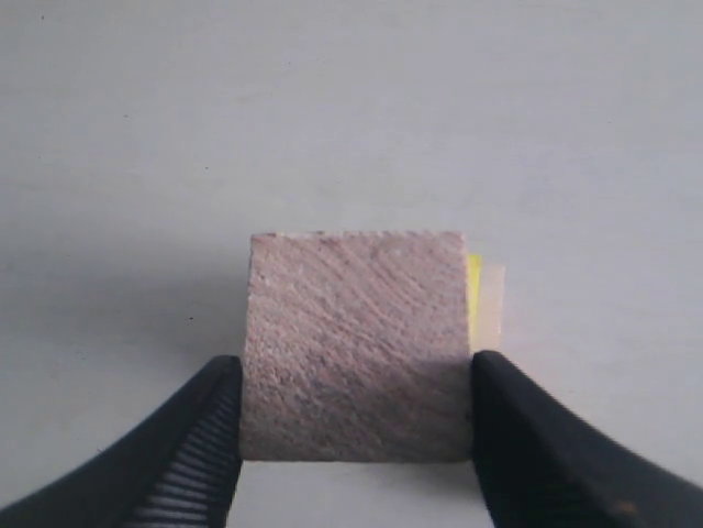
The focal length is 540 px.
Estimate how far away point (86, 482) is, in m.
0.071
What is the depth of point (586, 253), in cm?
29.5
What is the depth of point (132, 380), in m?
0.336
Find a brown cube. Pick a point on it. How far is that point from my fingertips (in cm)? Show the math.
Where the fingertips would meet: pixel (356, 394), depth: about 12.0 cm
Brown cube: pixel (355, 360), depth: about 12.1 cm
Ahead = object depth - fingertip depth = 12.1 - 12.0 = 0.1 cm
Right of the fingertips: about 0.0 cm
Down from the fingertips: about -0.7 cm
Straight-line distance = sqrt(ahead^2 + right^2 + down^2) = sqrt(0.1^2 + 0.0^2 + (-0.7)^2) = 0.7 cm
